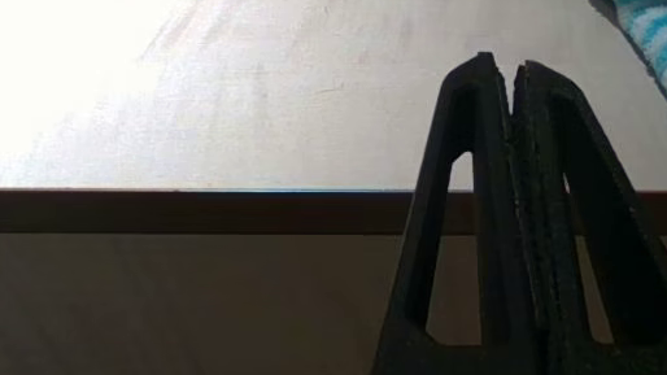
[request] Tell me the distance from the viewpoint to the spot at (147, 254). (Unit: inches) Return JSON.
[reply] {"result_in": 11.4}
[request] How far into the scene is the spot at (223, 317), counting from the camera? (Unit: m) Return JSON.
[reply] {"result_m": 0.309}
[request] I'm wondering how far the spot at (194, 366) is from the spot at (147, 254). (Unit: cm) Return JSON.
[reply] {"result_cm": 6.3}
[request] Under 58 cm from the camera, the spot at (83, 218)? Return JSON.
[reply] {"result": true}
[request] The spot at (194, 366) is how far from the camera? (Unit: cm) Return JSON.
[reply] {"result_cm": 33.2}
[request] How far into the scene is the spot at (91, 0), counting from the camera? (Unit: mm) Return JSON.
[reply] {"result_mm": 361}
